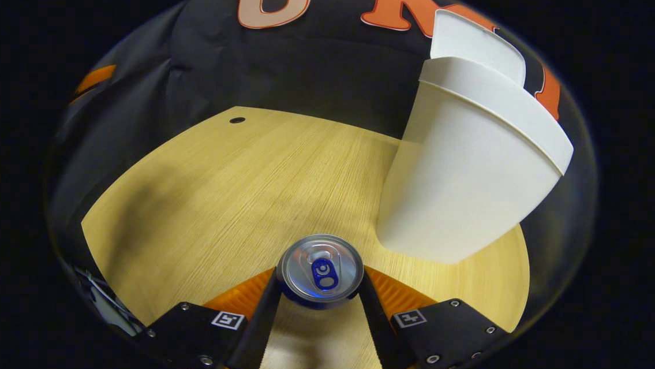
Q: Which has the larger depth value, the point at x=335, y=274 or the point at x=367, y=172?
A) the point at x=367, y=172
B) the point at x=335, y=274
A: A
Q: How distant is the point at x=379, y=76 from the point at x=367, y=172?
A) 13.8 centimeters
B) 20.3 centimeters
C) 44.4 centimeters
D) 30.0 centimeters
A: D
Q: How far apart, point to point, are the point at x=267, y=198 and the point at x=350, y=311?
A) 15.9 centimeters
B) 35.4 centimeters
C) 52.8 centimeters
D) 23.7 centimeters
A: D
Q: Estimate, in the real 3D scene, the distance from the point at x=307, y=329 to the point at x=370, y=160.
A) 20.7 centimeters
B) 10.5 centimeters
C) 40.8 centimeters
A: C
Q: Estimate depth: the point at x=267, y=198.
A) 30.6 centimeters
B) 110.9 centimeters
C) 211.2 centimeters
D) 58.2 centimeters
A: A
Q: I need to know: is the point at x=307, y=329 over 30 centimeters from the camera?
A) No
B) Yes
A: A
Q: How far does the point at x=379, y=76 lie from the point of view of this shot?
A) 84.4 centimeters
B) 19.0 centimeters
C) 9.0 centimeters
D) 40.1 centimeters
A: D
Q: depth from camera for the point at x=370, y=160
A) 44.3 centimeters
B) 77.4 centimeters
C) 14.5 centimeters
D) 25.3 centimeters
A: A
